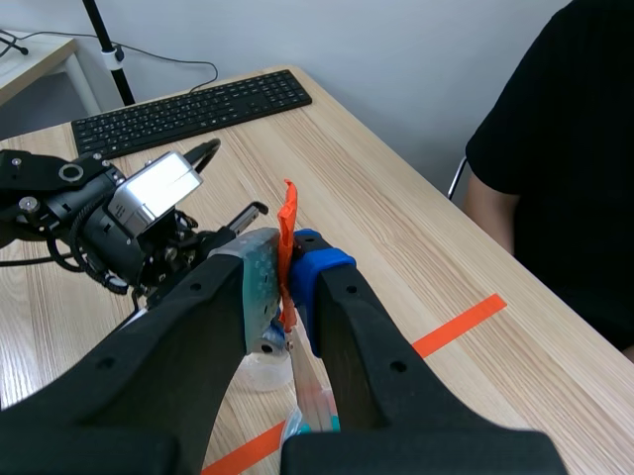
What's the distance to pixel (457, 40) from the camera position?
Around 75.8cm.

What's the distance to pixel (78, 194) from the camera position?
Around 29.0cm.

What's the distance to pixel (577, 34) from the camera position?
Around 43.2cm.

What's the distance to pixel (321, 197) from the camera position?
Around 59.9cm.

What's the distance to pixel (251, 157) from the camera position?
Around 65.5cm.

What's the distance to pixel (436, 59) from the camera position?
Around 79.4cm.

